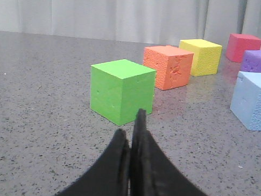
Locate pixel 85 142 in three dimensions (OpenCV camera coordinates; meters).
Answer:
(-0.048, 0.048, 0.287)

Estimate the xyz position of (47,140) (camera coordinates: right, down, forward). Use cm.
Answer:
(-8.8, 4.5, 28.4)

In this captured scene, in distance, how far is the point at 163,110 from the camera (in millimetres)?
372

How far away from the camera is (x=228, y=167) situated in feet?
0.873

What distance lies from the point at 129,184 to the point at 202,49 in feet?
1.421

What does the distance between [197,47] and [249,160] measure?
10.92 inches

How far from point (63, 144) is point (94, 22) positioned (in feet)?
1.789

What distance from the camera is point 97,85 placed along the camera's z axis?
0.334 metres

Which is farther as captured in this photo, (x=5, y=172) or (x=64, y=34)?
(x=64, y=34)

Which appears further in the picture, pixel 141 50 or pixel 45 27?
pixel 45 27

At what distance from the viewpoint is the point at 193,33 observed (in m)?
0.773

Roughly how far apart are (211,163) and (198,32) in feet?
1.901

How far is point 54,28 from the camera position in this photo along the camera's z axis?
76.3 cm

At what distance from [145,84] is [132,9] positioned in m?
0.473

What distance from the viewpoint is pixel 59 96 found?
388mm

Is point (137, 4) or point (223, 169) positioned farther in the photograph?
point (137, 4)

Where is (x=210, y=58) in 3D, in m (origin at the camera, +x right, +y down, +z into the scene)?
(0.160, -0.079, 0.522)

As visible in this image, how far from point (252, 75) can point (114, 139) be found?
1.003 feet

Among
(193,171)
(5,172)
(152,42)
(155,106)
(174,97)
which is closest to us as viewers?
(5,172)

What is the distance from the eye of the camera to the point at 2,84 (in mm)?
413

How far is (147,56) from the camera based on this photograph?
1.485 feet

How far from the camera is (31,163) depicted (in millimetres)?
250

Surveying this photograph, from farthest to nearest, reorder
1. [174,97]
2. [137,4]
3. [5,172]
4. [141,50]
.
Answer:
[137,4], [141,50], [174,97], [5,172]
